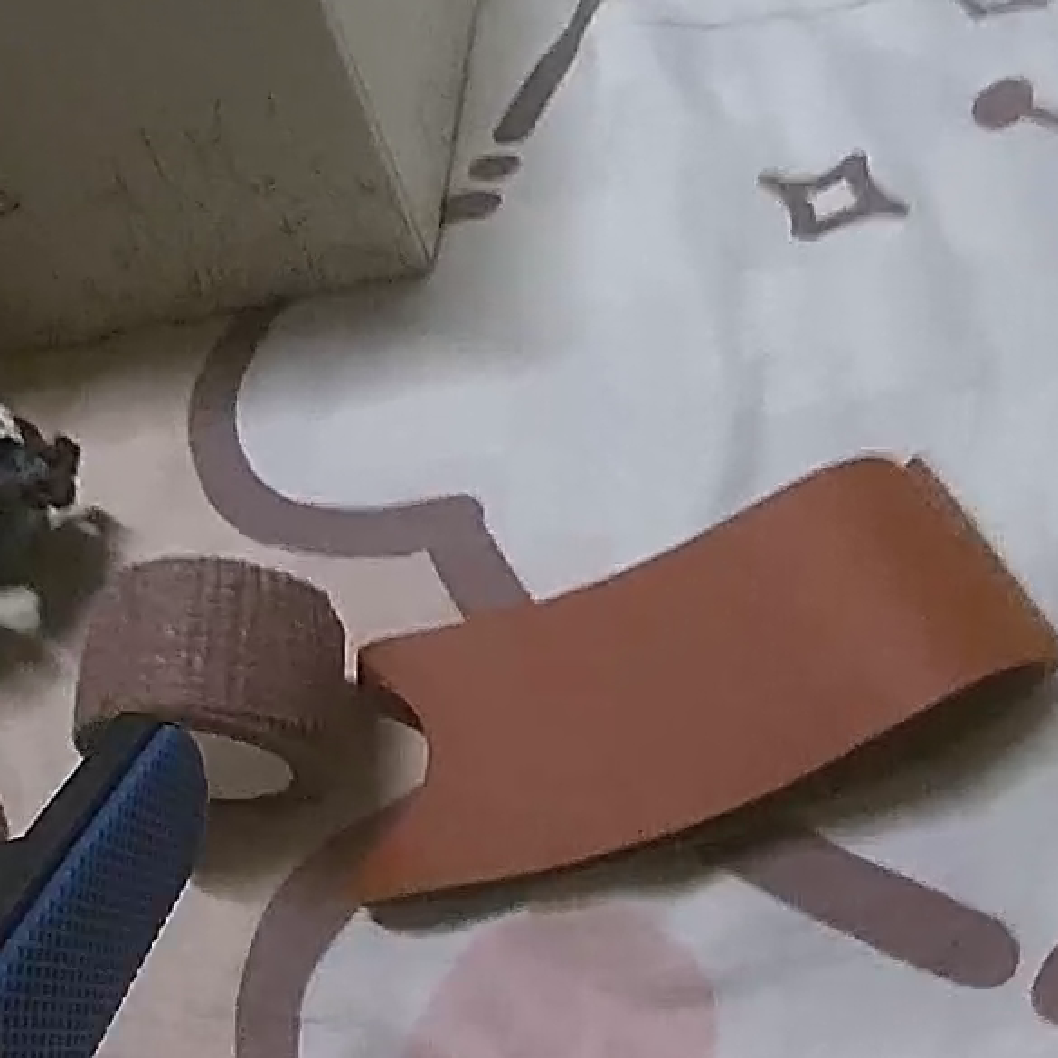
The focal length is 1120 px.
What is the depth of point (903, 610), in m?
0.157
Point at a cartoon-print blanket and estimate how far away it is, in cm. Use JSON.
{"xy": [939, 85], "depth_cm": 27.0}
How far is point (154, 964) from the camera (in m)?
0.150
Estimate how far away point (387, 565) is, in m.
0.197
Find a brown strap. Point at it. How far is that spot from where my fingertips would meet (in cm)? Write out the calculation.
Where the fingertips would meet: pixel (691, 710), depth ≈ 12.9 cm
Brown strap: pixel (617, 713), depth ≈ 16.1 cm
Ahead = object depth - fingertip depth = 16.1 - 12.9 = 3.2 cm
Right of the fingertips ≈ -1.1 cm
Down from the fingertips ≈ 0.9 cm
Total distance = √(ahead² + right² + down²) = √(3.2² + (-1.1)² + 0.9²) = 3.5 cm
